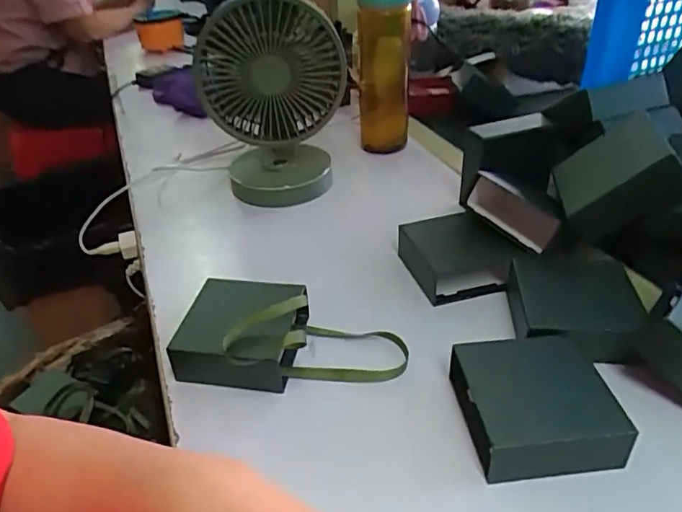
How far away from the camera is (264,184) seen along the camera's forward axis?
2.132 feet

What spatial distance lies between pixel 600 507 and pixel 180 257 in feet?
1.884

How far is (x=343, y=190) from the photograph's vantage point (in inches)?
28.09

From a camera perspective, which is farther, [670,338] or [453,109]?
[453,109]

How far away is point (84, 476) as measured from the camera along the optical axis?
27.2 centimetres

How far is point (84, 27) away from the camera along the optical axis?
4.088 feet

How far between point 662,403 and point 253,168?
488 millimetres

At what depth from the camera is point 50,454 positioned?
0.294 meters

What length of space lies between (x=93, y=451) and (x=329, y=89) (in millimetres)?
500

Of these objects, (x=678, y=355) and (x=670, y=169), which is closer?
(x=678, y=355)

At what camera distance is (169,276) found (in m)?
0.778

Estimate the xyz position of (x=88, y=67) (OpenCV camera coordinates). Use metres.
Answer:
(-0.565, -0.421, 1.253)

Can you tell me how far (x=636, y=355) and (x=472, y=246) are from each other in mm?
168

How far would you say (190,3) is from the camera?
4.644 ft

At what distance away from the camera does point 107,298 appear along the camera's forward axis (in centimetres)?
109.0

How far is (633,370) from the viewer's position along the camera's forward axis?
0.435 metres

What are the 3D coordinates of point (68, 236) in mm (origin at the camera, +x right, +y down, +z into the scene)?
(-521, -36, 1060)

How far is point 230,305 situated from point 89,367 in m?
0.601

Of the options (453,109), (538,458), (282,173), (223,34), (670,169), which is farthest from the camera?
(453,109)

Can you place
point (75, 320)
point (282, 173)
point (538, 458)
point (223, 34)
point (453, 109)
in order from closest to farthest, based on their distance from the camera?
point (538, 458)
point (223, 34)
point (282, 173)
point (453, 109)
point (75, 320)

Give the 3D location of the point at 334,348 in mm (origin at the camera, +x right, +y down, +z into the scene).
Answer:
(-5, 78, 474)

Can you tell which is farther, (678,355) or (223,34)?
(223,34)

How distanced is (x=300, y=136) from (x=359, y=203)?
10.8cm
